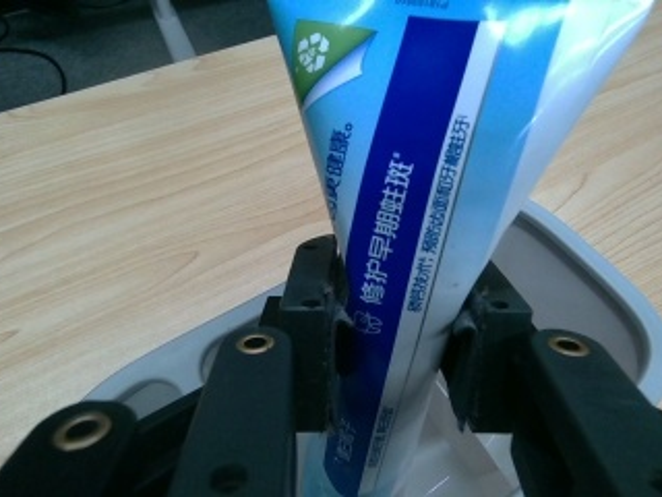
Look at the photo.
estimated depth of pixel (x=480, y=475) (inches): 7
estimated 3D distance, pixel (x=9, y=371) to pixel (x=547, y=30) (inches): 10
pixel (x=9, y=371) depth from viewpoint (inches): 9
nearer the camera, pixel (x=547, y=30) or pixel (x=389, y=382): pixel (x=547, y=30)
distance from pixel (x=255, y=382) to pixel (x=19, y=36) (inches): 68
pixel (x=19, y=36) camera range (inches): 54
